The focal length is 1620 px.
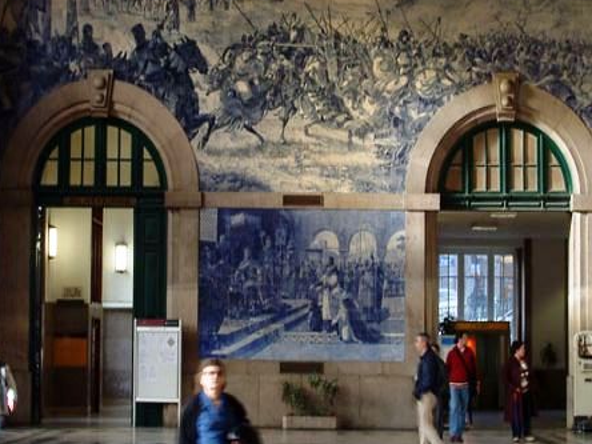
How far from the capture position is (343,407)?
2778cm

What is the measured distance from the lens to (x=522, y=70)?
28.4 meters

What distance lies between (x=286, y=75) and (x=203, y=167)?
2.17 meters

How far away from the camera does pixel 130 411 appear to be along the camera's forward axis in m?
34.1

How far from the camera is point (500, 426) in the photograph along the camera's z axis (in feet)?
97.3

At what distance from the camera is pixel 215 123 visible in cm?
2819

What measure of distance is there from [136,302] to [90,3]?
17.5 feet

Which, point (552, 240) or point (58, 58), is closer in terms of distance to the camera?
point (58, 58)

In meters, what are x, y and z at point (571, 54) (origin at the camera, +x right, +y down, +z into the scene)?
(4.85, -2.96, 28.45)

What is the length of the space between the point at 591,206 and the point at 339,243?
4418 millimetres

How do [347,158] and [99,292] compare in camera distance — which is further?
[99,292]

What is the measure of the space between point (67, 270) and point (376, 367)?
11.5 metres

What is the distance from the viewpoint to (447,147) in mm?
28398

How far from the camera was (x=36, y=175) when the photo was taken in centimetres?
2840

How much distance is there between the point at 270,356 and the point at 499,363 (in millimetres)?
11395

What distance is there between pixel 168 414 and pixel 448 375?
5.53 m

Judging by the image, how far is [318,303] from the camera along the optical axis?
92.0ft

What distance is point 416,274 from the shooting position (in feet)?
92.1

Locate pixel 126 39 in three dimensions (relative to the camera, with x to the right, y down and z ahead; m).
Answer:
(-2.99, -3.21, 28.36)

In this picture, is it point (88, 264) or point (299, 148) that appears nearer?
point (299, 148)

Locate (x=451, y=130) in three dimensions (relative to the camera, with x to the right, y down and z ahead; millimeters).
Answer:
(2720, -1611, 28302)
